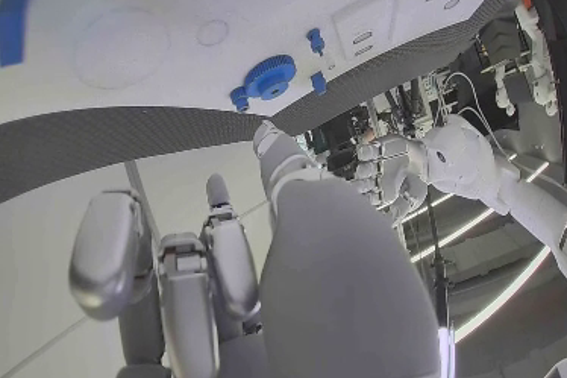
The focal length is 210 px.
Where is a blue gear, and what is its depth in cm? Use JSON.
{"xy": [266, 81], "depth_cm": 20.5}
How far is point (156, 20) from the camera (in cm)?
8.8
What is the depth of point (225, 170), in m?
1.374
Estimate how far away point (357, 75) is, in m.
0.356
